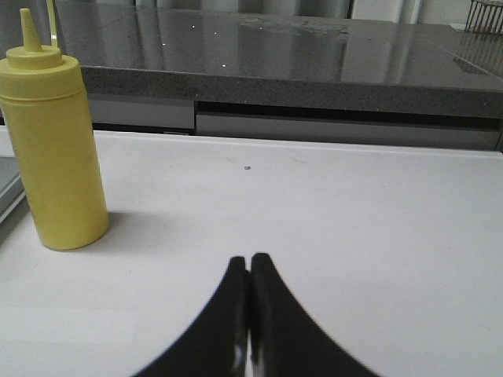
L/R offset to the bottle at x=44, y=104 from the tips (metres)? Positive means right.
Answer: -0.155
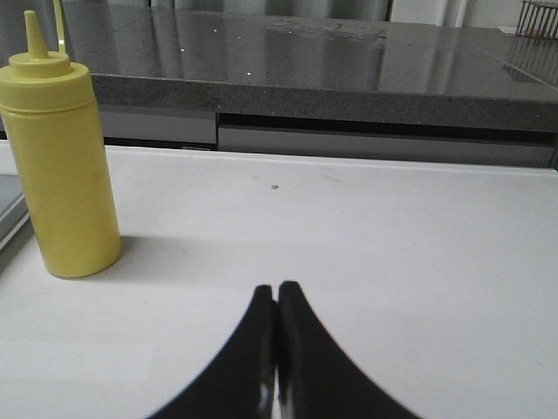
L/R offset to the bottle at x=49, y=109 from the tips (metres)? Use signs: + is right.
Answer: -0.154
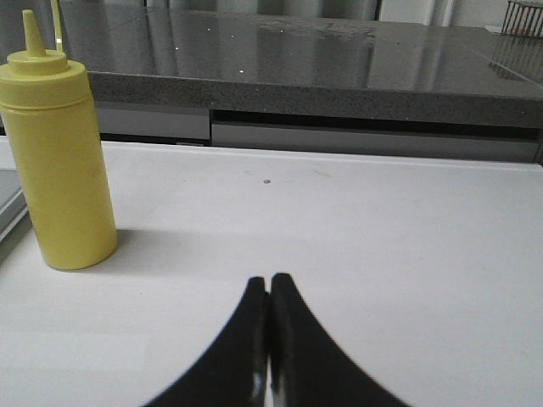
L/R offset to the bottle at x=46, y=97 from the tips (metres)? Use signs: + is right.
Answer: -0.154
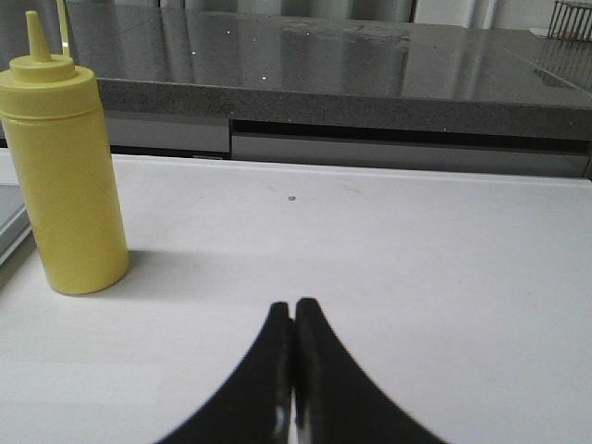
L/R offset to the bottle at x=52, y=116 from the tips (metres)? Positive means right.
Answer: -0.154
